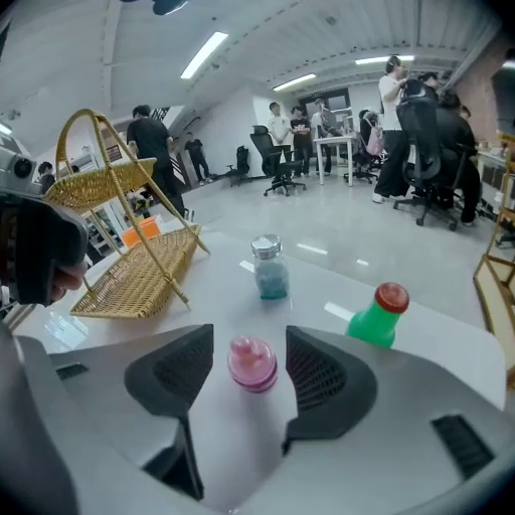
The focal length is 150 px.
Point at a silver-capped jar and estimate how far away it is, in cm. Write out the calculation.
Location: (270, 267)
Opposite edges: (254, 269), (284, 265)
Span in the image = √((284 - 254)² + (269 - 265)²) = 30 px
Actual span ≈ 3.4 cm
Distance = focal length × actual span / span in the image = 150 × 3.4 / 30 = 17.0 cm
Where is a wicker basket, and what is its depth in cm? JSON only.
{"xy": [142, 267], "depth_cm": 31.5}
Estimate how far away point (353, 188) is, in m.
1.890
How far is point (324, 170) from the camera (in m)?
3.044
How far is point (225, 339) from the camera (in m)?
0.167
